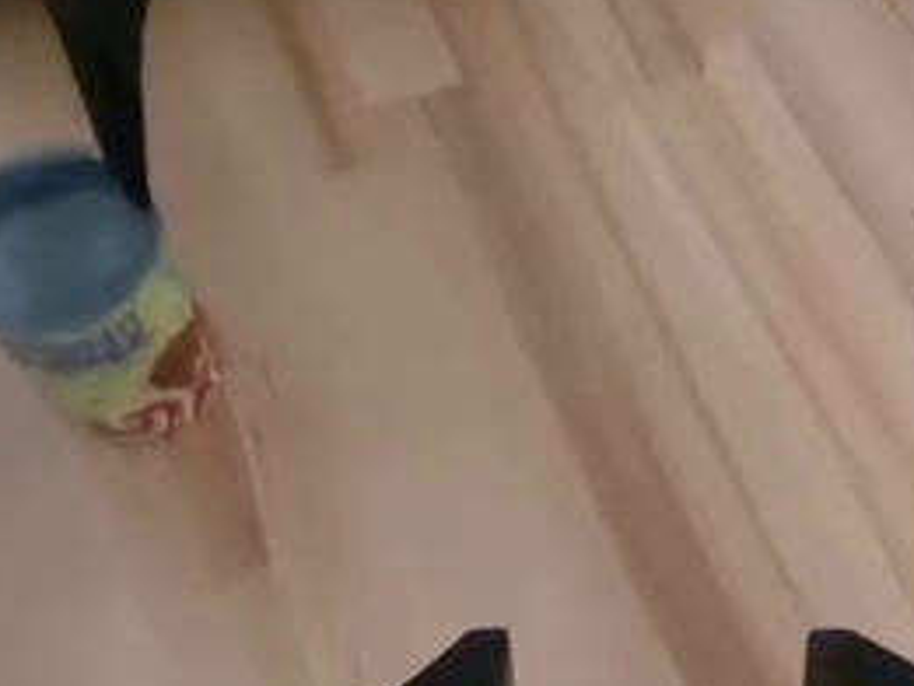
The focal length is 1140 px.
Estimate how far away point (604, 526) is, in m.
0.399
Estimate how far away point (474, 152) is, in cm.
45.2
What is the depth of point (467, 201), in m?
0.444
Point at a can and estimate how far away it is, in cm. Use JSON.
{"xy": [64, 281], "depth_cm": 33.6}
